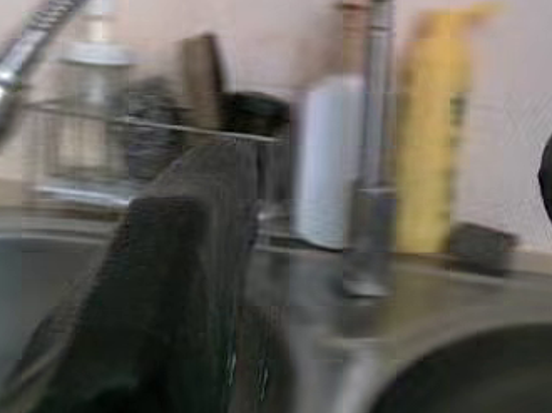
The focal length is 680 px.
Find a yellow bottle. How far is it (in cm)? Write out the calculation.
Pixel: (437, 67)
Edge pixels: (404, 252), (455, 10)
Apparent span = √((455 - 404)² + (252 - 10)²) = 247 px
Real span ≈ 19.0 cm
Depth = focal length · real span / apparent span = 680 · 19.0 / 247 = 52.3 cm
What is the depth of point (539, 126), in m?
0.545
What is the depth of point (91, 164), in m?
0.558
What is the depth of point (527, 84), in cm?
54.3
